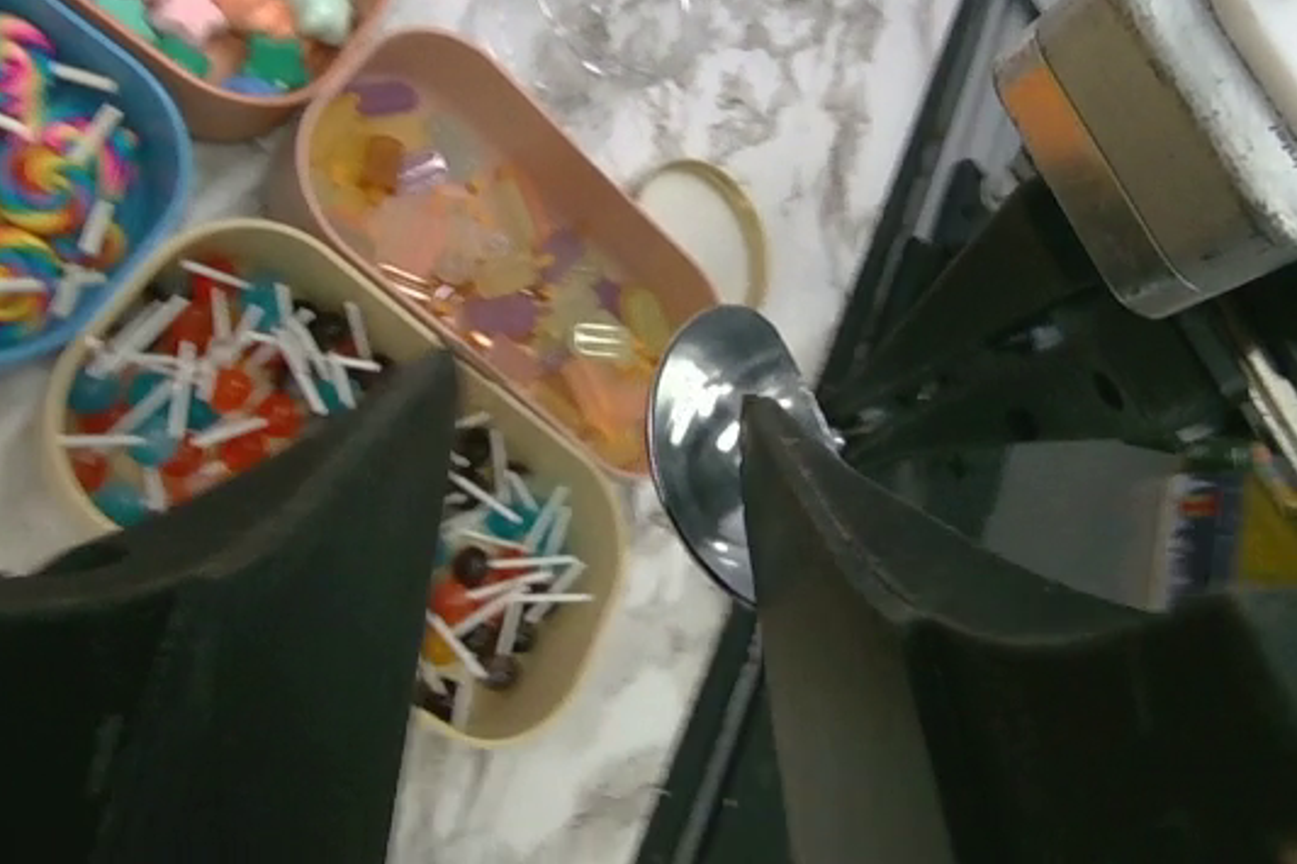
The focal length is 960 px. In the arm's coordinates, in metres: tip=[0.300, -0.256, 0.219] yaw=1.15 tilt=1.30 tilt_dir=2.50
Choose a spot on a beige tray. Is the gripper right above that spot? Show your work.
Beige tray: pixel (256, 244)
Going straight down, the gripper lands at: (218, 526)
Offset right in the picture: about -0.010 m, ignoring height (the point only appears right of the landing spot because of the viewpoint)
Offset up in the picture: about 0.081 m
Picture right, in the arm's axes = (cos(yaw), sin(yaw)) = (cos(1.15), sin(1.15)) = (0.408, 0.913)
Picture up, in the arm's axes = (-sin(yaw), cos(yaw)) = (-0.913, 0.408)
Move = offset right * picture right + offset up * picture up = -0.010 * (0.408, 0.913) + 0.081 * (-0.913, 0.408) = (-0.078, 0.024) m
New position = tip + move = (0.300, -0.256) + (-0.078, 0.024) = (0.222, -0.232) m
Distance to move = sqrt((-0.078)^2 + 0.024^2) = 0.082 m
Lined up (within 0.02 m)? 0.082 >= 0.02, so no
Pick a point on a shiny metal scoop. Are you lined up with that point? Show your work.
Shiny metal scoop: pixel (726, 356)
Going straight down, the gripper lands at: (218, 526)
Offset right in the picture: about 0.059 m
Offset up in the picture: about 0.027 m
Picture right, in the arm's axes = (cos(yaw), sin(yaw)) = (cos(1.15), sin(1.15)) = (0.408, 0.913)
Picture up, in the arm's axes = (-sin(yaw), cos(yaw)) = (-0.913, 0.408)
Move = offset right * picture right + offset up * picture up = 0.059 * (0.408, 0.913) + 0.027 * (-0.913, 0.408) = (-0.001, 0.065) m
New position = tip + move = (0.300, -0.256) + (-0.001, 0.065) = (0.299, -0.191) m
Distance to move = sqrt((-0.001)^2 + 0.065^2) = 0.065 m
Lined up (within 0.02 m)? 0.065 >= 0.02, so no
